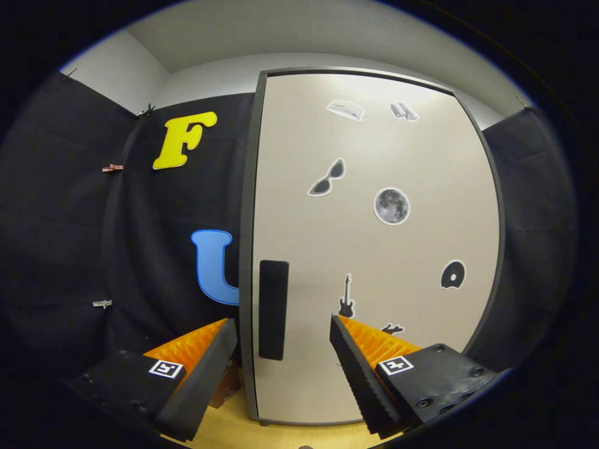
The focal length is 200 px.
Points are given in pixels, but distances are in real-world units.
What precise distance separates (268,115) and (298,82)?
8.6 cm

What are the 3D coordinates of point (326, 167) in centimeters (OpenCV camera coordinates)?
(2.9, -6.9, 20.8)

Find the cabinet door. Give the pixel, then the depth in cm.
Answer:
(377, 249), 19.3 cm

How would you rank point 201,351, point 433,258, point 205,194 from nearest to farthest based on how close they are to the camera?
point 201,351, point 433,258, point 205,194

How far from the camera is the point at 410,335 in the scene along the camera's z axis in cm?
17.6

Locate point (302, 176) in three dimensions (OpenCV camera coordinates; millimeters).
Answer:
(4, -58, 210)

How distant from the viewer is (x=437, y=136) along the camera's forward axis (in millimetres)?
193

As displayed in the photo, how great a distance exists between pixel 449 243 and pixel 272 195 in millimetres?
205

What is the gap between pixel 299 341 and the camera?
19.1 centimetres

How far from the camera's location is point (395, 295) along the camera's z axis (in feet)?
0.606

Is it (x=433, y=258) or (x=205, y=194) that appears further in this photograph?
(x=205, y=194)

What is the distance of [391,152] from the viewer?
0.656ft

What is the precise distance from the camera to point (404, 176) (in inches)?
7.70

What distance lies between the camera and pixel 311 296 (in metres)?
0.196

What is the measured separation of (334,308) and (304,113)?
258 millimetres

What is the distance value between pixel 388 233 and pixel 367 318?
4.08 inches

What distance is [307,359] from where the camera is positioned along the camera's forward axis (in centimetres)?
18.8

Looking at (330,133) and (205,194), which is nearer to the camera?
(330,133)
